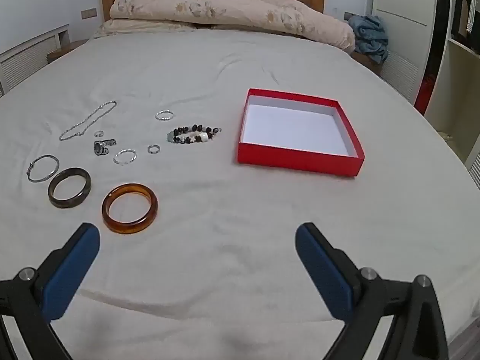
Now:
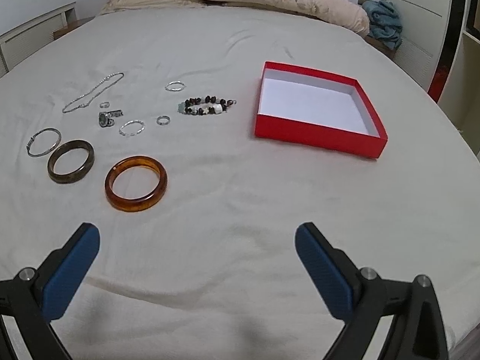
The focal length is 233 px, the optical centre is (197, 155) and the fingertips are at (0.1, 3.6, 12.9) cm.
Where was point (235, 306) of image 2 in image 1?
[222, 316]
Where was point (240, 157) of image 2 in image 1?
[225, 182]
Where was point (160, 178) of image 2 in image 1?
[152, 203]
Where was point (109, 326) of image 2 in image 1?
[110, 336]
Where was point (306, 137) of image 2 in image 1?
[286, 162]
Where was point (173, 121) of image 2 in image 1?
[163, 150]
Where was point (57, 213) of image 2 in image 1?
[59, 235]
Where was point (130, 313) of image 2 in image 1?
[128, 323]
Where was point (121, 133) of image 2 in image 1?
[115, 162]
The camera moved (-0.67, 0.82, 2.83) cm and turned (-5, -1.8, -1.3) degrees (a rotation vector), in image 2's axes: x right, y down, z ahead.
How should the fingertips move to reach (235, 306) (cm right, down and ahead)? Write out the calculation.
Same point in image 1: (222, 316)
Lens distortion: too large to triangulate
Depth by eye ≈ 16.6 cm
Right of the camera ≈ 3.2 cm
Down from the camera ≈ 12.9 cm
From the fingertips = (right, down, depth) − fingertips = (3.2, 12.9, 16.6) − (0.1, 3.6, 12.9) = (3.1, 9.3, 3.7) cm
If I closed now, would that point be between the fingertips? no
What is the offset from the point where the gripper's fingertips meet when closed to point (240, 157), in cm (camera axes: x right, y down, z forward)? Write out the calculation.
Same point in image 1: (225, 182)
Lens distortion: small
Without the rotation = (225, 182) rotated by (5, 1.8, 1.3) degrees = (232, 162)
Disparity in x = 232 − 240 = -8 px, too small to triangulate
Depth by eye ≈ 29.3 cm
Right of the camera = (x − centre x) × depth ÷ focal length = (240 − 197) × 29.3 ÷ 233 = 5.4 cm
Down from the camera = (y − centre y) × depth ÷ focal length = (157 − 155) × 29.3 ÷ 233 = 0.3 cm
From the fingertips = (right, down, depth) − fingertips = (5.4, 0.3, 29.3) − (0.1, 3.6, 12.9) = (5.3, -3.3, 16.4) cm
If I closed now, would that point be between the fingertips? no
